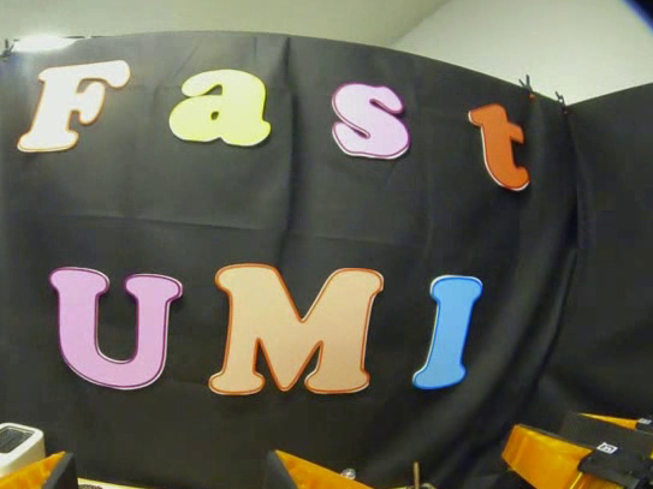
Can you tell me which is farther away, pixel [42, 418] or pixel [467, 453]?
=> pixel [467, 453]
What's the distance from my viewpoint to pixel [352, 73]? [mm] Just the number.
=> 856
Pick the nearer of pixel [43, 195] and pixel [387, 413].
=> pixel [43, 195]
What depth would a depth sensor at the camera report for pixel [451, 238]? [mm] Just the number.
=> 860
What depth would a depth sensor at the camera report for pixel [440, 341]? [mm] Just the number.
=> 824
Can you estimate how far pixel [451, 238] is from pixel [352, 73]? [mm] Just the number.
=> 479
